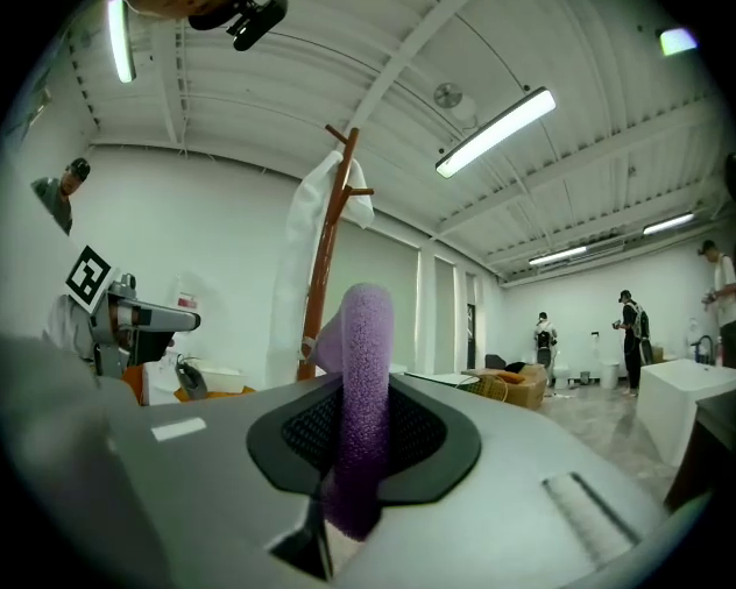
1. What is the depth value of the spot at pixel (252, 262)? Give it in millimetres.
1459 mm
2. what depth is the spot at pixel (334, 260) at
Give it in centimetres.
194.8 cm
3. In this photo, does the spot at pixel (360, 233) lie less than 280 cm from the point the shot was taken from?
yes
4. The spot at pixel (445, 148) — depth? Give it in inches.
52.5 in
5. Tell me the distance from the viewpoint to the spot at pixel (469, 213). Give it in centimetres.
205.7 cm
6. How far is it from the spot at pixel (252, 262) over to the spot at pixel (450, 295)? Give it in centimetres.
290.0 cm
